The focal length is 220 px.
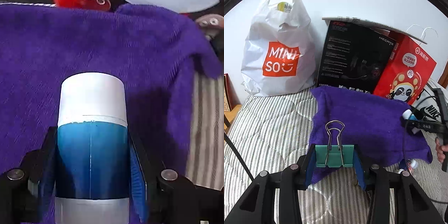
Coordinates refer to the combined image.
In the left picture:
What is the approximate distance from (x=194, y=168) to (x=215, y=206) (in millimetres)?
82

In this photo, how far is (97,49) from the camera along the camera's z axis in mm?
172

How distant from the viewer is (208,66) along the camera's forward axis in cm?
16.1

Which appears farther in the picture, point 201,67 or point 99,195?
point 201,67

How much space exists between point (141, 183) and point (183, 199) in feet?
0.064

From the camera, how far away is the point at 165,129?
143mm

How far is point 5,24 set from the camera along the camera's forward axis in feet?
0.586

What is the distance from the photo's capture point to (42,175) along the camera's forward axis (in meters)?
0.081

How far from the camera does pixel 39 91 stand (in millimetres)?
172

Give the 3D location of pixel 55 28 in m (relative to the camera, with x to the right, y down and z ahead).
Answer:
(-0.048, -0.071, 0.171)

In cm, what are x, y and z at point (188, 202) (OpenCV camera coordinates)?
(2.8, 3.3, 7.1)

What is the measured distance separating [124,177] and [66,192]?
0.027m

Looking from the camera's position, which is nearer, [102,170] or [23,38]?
[102,170]

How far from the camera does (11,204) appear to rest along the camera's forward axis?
64 mm

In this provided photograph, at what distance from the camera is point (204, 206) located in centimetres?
7.5

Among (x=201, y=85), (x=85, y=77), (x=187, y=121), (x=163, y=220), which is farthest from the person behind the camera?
(x=201, y=85)

